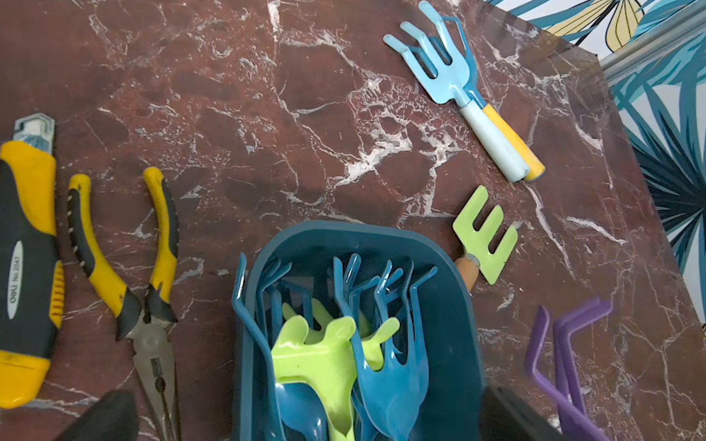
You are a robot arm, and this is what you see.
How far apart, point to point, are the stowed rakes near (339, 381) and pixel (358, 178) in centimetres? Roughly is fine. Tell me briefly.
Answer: I get 18 cm.
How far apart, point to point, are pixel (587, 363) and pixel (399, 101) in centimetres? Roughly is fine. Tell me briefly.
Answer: I get 33 cm.
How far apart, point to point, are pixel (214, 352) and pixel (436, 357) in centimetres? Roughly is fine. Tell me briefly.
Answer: I get 16 cm.
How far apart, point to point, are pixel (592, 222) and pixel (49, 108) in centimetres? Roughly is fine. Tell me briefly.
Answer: I get 61 cm.
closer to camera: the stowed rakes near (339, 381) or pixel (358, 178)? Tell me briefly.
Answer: The stowed rakes near (339, 381) is nearer the lens.
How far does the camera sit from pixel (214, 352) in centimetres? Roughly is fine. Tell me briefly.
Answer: That's 23 cm.
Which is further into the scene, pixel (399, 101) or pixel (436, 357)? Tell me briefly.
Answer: pixel (399, 101)
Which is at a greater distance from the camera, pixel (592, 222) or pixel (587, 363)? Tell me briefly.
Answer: Pixel (592, 222), by depth.
